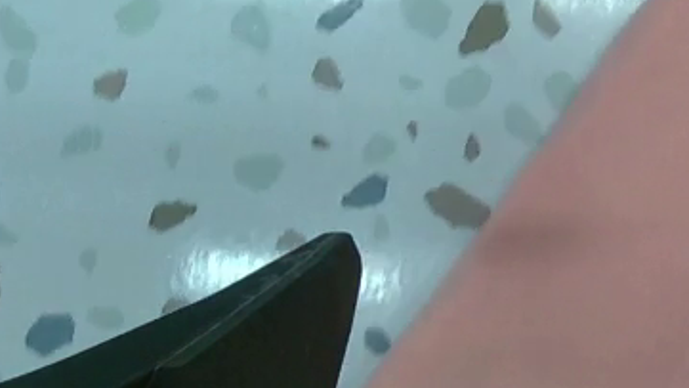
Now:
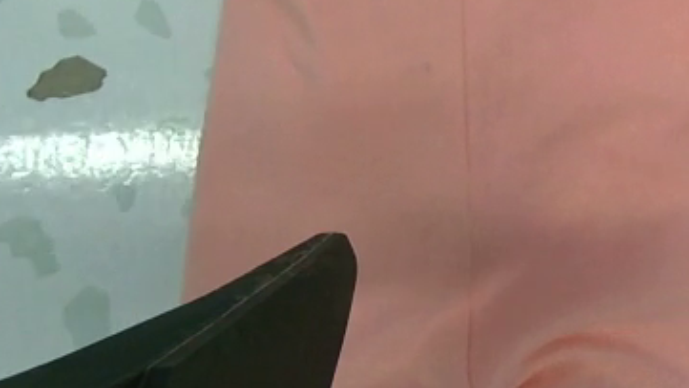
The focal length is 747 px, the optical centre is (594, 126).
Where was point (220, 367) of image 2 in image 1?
on the gripper
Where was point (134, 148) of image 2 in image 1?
out of view
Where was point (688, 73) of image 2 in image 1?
out of view
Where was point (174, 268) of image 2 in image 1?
out of view
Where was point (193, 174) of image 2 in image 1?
out of view
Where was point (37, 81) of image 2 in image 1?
out of view
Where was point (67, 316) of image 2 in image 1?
out of view
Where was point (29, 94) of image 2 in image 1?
out of view
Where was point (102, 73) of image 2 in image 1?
out of view
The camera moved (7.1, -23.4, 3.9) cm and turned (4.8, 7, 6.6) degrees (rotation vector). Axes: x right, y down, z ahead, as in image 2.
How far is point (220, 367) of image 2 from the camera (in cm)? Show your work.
In image 1: it moves with the camera, so can't triangulate
Depth ≈ 9.4 cm
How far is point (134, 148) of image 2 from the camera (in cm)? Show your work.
In image 1: out of view, so can't triangulate
Depth ≈ 20.8 cm
